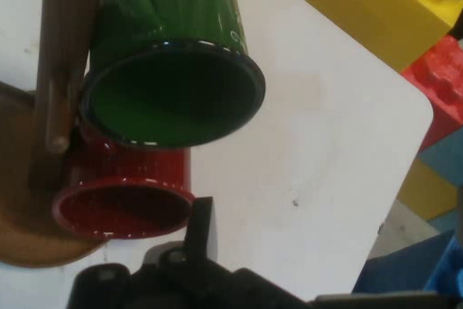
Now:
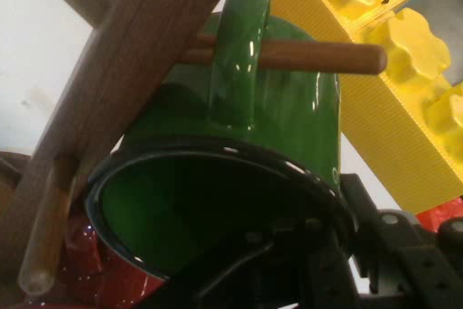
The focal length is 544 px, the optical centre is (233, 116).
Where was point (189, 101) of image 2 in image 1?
[122, 6]
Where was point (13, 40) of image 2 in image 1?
[0, 0]
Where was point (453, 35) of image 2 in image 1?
out of view
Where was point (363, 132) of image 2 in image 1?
[344, 0]
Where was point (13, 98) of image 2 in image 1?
[16, 49]
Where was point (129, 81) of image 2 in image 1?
[78, 3]
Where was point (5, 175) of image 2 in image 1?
[25, 101]
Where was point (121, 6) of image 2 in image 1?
out of view
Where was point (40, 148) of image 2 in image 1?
[40, 71]
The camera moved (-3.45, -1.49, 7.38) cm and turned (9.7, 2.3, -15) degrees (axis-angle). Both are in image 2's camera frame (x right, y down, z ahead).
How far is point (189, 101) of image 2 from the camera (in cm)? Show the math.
In image 1: (122, 6)
Lens distortion: small
With the camera's turn undone = (122, 6) rotated by (-9.7, -2.3, 15) degrees = (122, 71)
Parallax in x = 122 - 189 = -67 px
Pixels from centre = 122 - 233 = -111 px
Depth = (focal length * move right - pixels from centre * move ahead) / parallax = (544 * (-3.45) - (-111) * 7.38) / (-67) = (-1876.8 - (-819.18)) / (-67) = -1057.62 / (-67) = 15.8 cm
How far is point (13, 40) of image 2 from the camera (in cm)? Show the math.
In image 1: (0, 0)
Lens distortion: small
With the camera's turn undone = (0, 0) rotated by (-9.7, -2.3, 15) degrees = (7, 34)
Parallax in x = 7 - 13 = -6 px, too small to triangulate
Depth by eye: about 44.3 cm
